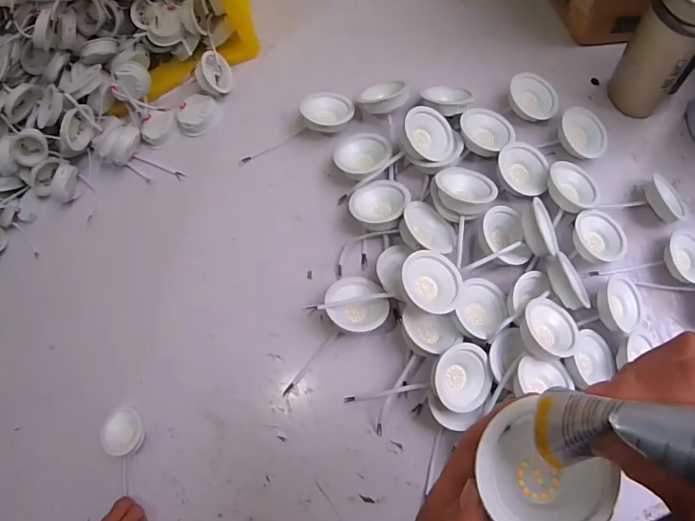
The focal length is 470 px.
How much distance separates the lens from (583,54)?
1.969 feet

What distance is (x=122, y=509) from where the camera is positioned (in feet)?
1.649

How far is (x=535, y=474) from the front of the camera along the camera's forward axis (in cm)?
19.2

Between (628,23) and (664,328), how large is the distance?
1.471 feet

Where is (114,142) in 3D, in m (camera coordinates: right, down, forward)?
(-0.357, -0.181, 0.633)

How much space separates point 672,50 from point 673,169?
19.1 centimetres

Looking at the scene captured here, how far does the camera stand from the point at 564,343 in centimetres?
46.1

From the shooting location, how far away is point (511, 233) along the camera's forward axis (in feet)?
1.776

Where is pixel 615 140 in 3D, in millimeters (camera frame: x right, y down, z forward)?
(364, -175, 558)

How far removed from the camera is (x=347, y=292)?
53.0 centimetres

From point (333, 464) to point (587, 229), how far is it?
0.418 metres

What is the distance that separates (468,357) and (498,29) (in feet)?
1.652

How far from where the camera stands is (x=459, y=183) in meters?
0.529

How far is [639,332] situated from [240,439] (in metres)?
0.502

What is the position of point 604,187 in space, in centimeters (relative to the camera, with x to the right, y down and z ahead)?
(33.0, -10.1, 53.8)

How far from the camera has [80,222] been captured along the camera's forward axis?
2.219 ft

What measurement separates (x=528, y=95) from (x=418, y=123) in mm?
163

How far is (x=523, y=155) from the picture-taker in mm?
560
